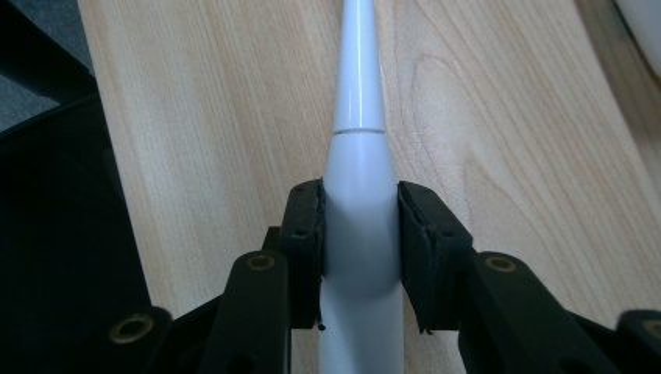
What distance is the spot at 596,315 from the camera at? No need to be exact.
That's 111 mm.
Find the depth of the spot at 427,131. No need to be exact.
Somewhere near 122 mm.
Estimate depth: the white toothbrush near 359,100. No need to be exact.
It's about 93 mm away.
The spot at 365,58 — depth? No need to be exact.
Around 95 mm.
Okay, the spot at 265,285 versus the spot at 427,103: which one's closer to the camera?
The spot at 265,285 sits closer.
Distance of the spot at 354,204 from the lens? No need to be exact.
The spot at 354,204 sits about 89 mm away.
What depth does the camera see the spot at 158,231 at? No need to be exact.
The spot at 158,231 sits about 129 mm away.
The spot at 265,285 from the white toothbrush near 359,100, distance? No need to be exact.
Somewhere around 55 mm.
